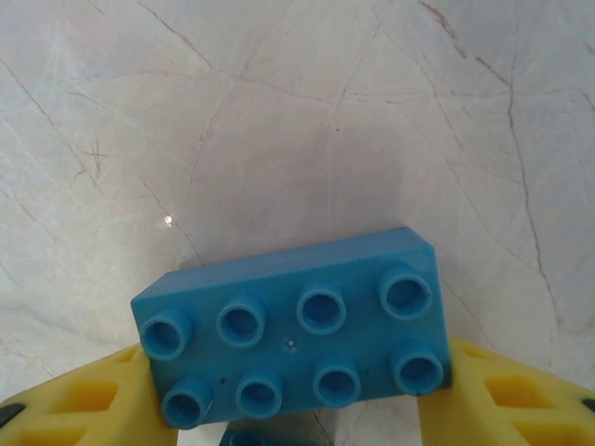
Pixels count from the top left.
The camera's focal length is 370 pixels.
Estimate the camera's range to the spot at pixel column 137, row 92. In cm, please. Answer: about 9.3 centimeters
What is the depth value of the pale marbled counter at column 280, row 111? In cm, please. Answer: about 9.0 centimeters
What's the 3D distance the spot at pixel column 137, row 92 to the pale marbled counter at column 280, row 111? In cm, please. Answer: about 3.8 centimeters
